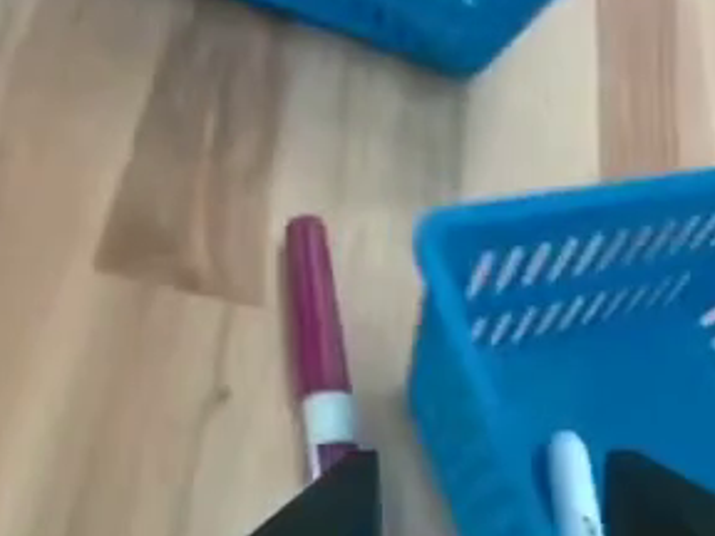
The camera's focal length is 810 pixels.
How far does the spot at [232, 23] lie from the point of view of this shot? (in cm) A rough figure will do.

24 cm

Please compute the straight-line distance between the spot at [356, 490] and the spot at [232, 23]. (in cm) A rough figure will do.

18 cm

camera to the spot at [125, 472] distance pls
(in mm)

169 mm

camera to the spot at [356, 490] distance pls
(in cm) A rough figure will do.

9 cm

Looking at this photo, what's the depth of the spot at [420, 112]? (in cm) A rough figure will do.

24 cm

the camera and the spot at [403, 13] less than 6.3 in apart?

no

